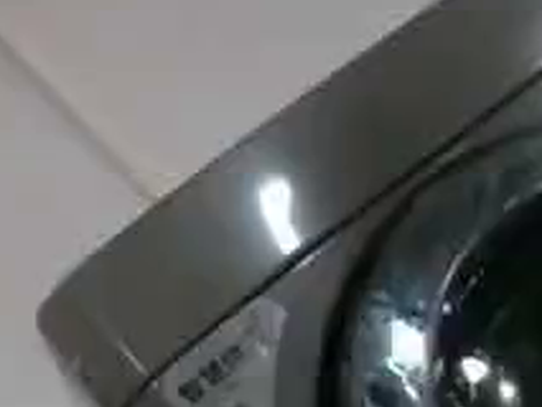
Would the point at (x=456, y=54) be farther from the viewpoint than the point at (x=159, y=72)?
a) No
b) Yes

a

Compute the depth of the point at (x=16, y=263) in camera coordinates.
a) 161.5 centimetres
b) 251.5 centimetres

a

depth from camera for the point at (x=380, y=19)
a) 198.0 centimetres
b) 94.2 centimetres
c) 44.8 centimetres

a

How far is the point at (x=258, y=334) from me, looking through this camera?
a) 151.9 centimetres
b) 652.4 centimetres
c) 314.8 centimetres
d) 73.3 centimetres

d

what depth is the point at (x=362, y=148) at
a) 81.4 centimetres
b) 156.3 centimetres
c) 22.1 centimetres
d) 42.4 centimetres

a

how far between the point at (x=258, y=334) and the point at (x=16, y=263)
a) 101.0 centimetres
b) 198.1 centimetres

a

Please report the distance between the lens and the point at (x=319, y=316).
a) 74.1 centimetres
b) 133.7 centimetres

a

